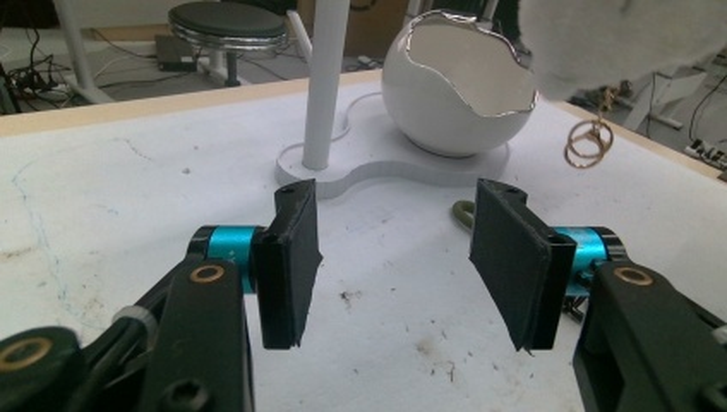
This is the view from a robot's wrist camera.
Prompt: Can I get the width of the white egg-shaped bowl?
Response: 13 cm

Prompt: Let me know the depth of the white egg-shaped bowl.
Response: 28 cm

